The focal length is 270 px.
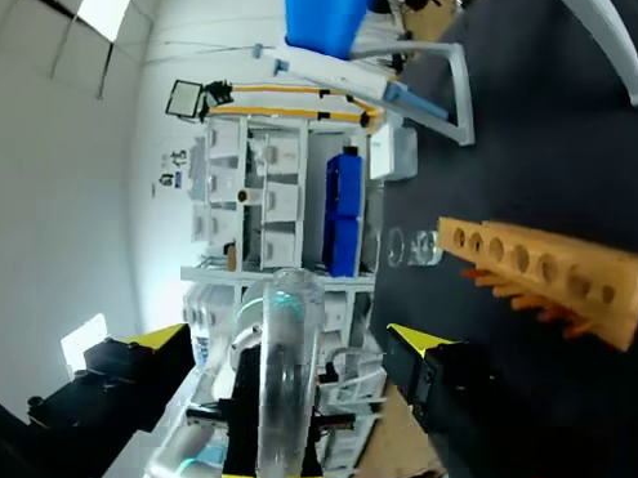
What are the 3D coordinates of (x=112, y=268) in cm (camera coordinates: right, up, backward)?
(-190.6, -29.4, -199.6)

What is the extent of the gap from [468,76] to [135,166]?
2767mm

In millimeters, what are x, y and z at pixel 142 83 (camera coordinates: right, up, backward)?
(-1755, 1605, -2001)

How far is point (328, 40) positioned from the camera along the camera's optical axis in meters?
0.211

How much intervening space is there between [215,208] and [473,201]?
6.054ft

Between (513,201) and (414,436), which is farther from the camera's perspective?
(414,436)

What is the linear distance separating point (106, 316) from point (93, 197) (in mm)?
1090

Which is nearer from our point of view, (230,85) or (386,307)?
(386,307)

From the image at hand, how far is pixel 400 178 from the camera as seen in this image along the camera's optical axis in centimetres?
59.5

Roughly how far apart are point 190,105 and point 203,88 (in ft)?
0.586

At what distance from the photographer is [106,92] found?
60.18 inches

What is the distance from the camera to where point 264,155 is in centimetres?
167.2

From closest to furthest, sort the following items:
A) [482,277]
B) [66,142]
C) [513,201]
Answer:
1. [482,277]
2. [513,201]
3. [66,142]

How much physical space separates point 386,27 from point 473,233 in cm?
285.9

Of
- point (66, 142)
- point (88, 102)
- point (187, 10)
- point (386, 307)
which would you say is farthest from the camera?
point (187, 10)

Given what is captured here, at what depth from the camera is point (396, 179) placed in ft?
2.090

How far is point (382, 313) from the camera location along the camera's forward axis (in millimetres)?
708

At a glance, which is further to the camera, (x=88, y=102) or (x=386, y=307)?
(x=88, y=102)

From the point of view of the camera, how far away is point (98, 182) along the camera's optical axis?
1689 millimetres

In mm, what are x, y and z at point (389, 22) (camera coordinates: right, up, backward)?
(802, 2184, -2062)

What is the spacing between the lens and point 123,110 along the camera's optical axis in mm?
1852

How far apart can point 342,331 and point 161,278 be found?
70.99 inches

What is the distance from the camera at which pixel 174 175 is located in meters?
2.216
